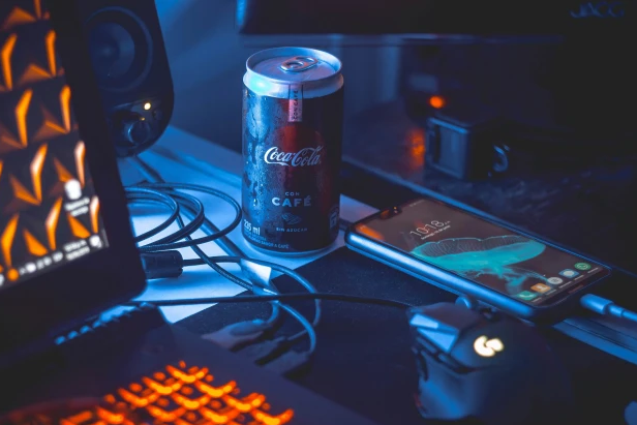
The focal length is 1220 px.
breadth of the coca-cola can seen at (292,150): 0.055 metres
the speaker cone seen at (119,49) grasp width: 0.053 metres
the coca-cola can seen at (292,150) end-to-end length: 0.119 metres
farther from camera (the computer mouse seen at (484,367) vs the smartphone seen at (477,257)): the smartphone
